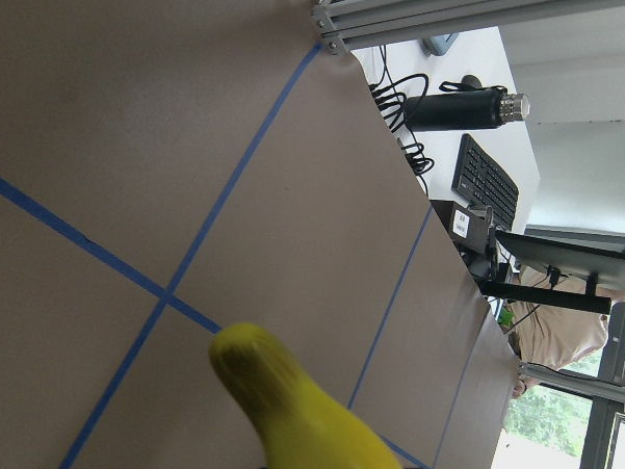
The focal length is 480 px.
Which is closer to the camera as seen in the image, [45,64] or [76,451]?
[45,64]

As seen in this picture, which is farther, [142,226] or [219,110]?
[219,110]

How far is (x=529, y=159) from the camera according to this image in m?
1.65

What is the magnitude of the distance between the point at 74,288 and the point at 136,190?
0.10 m

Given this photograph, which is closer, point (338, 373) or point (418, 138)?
point (338, 373)

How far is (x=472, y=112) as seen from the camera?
2.930 feet

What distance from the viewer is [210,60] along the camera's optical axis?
0.48 meters

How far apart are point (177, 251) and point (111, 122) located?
13.6 centimetres

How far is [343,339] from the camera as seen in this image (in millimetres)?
715

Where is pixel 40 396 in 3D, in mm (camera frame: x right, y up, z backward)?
(-222, -132, -390)

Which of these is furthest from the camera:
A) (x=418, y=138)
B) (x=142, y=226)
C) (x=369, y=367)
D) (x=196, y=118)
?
(x=418, y=138)

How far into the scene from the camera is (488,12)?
1.578 feet

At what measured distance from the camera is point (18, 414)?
37.9cm

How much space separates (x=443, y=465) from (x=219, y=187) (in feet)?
2.86

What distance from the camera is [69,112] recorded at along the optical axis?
38.4 cm

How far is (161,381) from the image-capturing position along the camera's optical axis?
1.571 ft

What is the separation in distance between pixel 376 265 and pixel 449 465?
0.61 metres

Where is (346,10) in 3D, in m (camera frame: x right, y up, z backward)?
(0.039, 0.257, -0.555)

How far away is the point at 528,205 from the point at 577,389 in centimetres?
63.6

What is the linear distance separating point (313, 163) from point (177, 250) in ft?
0.73

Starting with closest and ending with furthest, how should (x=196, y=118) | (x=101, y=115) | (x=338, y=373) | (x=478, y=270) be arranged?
1. (x=101, y=115)
2. (x=196, y=118)
3. (x=338, y=373)
4. (x=478, y=270)

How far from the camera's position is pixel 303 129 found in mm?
598

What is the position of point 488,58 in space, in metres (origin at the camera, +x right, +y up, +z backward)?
(0.461, 0.461, -1.268)
